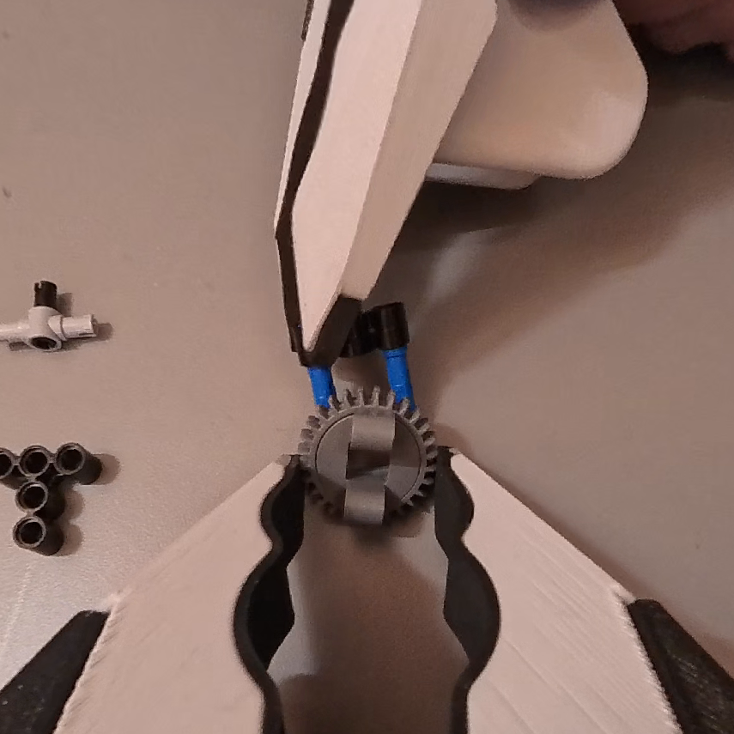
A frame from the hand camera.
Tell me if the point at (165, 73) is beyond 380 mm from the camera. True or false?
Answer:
False.
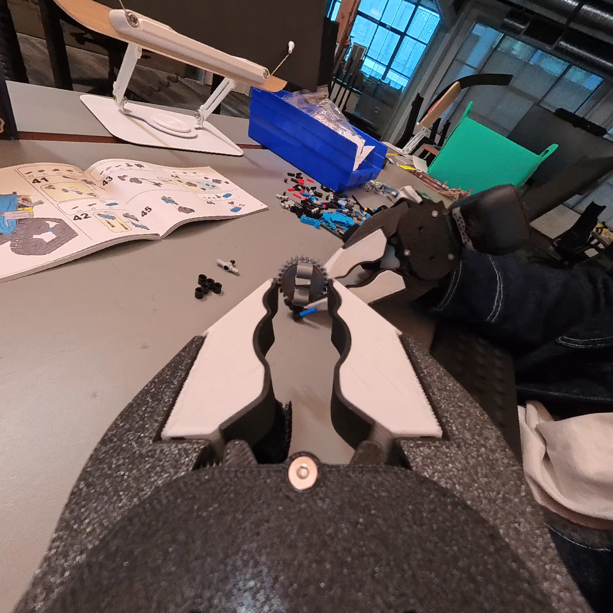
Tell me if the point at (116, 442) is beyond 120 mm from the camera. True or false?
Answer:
False.
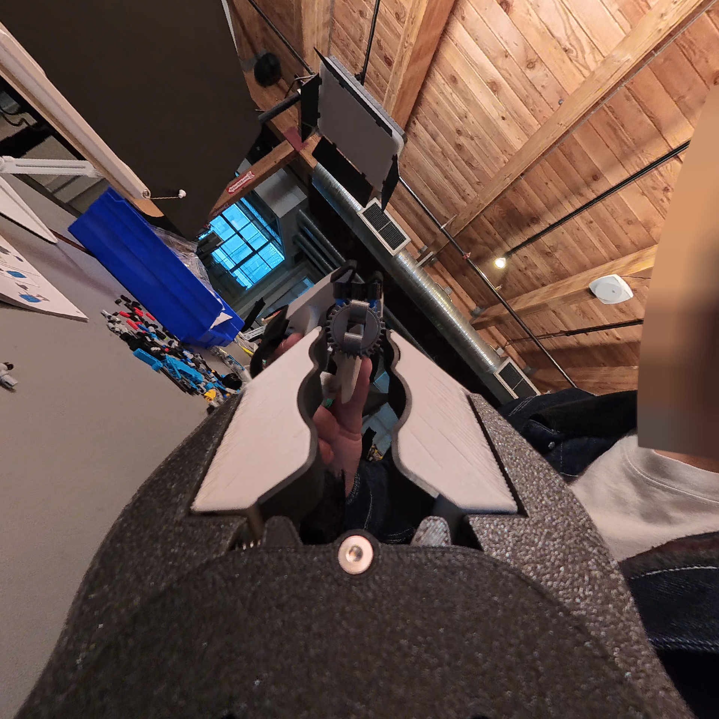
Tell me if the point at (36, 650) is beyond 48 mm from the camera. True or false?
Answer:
True.
